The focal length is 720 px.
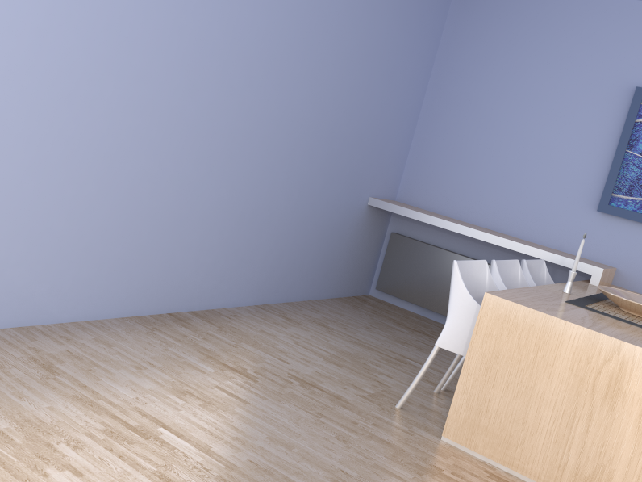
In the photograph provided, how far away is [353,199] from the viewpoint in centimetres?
547

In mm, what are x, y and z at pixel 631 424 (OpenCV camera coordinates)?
(1244, 732, 2894)

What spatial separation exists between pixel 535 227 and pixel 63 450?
404 cm

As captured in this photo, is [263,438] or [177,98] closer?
[263,438]

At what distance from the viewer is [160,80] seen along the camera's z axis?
3547 mm

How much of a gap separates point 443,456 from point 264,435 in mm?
824

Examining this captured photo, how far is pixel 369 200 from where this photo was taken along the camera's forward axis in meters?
5.67

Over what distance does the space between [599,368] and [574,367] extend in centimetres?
10

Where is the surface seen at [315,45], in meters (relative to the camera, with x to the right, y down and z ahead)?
(-0.03, -1.23, 4.51)

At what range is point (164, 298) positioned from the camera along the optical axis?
4043 millimetres

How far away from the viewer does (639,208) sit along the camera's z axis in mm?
4992

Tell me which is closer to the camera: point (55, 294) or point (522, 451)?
point (522, 451)

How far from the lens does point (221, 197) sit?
165 inches

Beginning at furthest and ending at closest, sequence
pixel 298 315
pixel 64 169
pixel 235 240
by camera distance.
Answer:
pixel 298 315 → pixel 235 240 → pixel 64 169

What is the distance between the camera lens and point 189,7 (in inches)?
140

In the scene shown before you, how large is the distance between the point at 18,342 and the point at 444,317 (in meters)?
3.57

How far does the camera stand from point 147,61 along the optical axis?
3.44 meters

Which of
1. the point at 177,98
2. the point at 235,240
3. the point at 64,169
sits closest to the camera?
the point at 64,169

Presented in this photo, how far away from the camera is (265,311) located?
15.5 ft

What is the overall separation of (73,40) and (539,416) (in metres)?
2.58

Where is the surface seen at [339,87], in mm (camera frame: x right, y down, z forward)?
(123, -1045, 4865)

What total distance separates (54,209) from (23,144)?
0.35m

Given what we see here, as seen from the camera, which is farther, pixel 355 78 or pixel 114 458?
pixel 355 78
